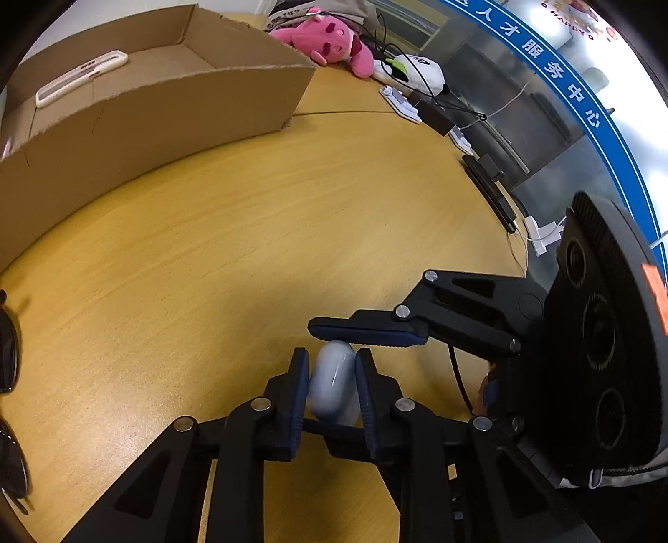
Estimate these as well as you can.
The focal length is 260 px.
[request] Find the pale blue rounded case and give the pixel. If something is missing from the image, reply "not visible".
[reply] 331,384
[request] Looking at this photo, what's the depth of the wooden table at 250,233? If something is missing from the image, reply "not visible".
[reply] Roughly 16.3 cm.
